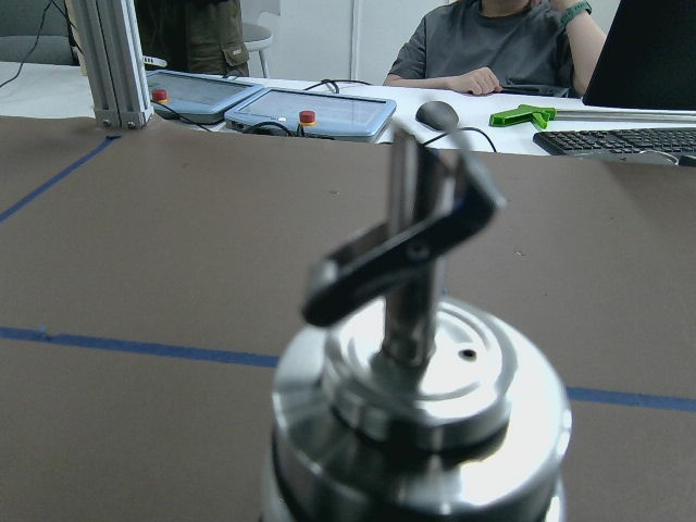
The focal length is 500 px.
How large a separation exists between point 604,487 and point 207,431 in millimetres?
209

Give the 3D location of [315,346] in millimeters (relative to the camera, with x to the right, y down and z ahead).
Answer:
(-12, 31, 177)

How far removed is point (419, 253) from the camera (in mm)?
134

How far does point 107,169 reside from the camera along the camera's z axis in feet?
1.82

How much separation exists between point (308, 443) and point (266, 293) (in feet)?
0.79

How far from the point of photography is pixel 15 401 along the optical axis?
0.28 meters

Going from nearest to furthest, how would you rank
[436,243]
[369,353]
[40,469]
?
[436,243]
[369,353]
[40,469]

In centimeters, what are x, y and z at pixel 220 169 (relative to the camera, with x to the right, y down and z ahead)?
(-14.6, -10.2, 56.8)

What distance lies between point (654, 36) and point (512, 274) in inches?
18.24

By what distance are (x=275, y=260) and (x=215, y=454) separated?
18.5 cm

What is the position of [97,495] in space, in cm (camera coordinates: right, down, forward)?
(-12.1, 11.4, 24.1)

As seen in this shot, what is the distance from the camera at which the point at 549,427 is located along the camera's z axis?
151mm

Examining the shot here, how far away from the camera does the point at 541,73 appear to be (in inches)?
51.44

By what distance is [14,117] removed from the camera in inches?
26.81

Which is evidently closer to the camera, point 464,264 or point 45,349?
point 45,349

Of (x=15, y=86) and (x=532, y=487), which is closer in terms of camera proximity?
(x=532, y=487)

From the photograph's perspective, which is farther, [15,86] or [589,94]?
[15,86]

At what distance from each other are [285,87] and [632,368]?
1066 mm

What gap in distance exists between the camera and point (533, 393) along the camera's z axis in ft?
0.53

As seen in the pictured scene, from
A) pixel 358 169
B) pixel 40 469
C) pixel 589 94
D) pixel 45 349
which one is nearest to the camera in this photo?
pixel 40 469

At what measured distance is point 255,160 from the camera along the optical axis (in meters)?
0.59

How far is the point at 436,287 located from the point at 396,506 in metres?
0.06

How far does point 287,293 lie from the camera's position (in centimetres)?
38.0
